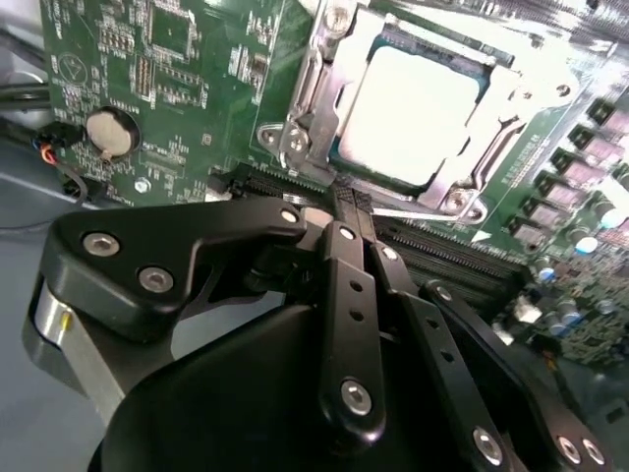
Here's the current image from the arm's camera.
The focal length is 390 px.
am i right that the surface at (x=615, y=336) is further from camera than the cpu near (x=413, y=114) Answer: yep
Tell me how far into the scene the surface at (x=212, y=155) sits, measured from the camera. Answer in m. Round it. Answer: It's about 0.17 metres away.
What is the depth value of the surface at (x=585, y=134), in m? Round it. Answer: Maybe 0.14 metres.
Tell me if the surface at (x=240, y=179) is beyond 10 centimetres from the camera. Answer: yep
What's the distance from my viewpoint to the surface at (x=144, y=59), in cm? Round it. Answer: It's about 15 centimetres away.
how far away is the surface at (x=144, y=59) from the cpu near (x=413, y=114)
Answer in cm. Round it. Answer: approx 11 centimetres
